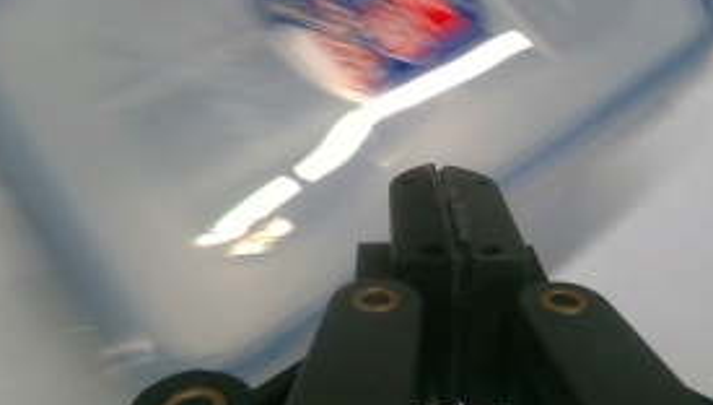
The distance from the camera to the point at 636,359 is 6 centimeters.
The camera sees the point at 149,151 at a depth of 20 centimeters.
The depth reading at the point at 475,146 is 21 centimeters.
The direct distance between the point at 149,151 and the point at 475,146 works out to 12 centimeters.
